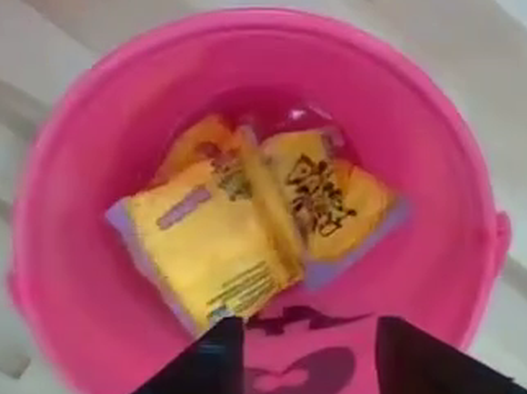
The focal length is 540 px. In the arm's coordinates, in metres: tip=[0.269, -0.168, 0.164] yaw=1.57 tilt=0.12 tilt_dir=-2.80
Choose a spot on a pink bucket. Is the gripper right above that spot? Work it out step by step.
Pink bucket: at (251, 228)
Going straight down, the gripper lands at: (310, 229)
Offset right in the image ~ -0.024 m
Offset up in the image ~ 0.003 m
Image right, in the arm's axes = (cos(yaw), sin(yaw)) = (cos(1.57), sin(1.57)) = (0.001, 1.000)
Image up, in the arm's axes = (-sin(yaw), cos(yaw)) = (-1.000, 0.001)
Move = offset right * image right + offset up * image up = -0.024 * (0.001, 1.000) + 0.003 * (-1.000, 0.001) = (-0.003, -0.024) m
New position = tip + move = (0.269, -0.168) + (-0.003, -0.024) = (0.266, -0.192) m
Distance to move = sqrt((-0.003)**2 + (-0.024)**2) = 0.024 m
Lined up (within 0.02 m)? 0.024 >= 0.02, so no
